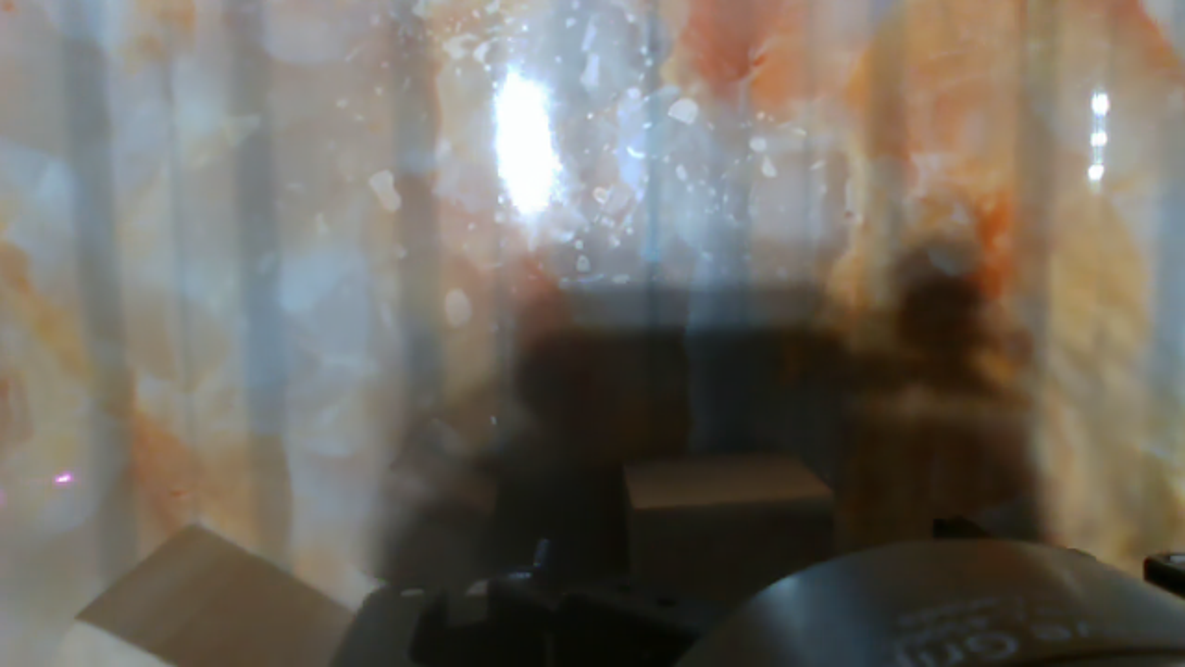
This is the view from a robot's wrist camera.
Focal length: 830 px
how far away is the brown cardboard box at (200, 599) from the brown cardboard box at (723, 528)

13.6 cm

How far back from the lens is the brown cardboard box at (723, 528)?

20.8 cm

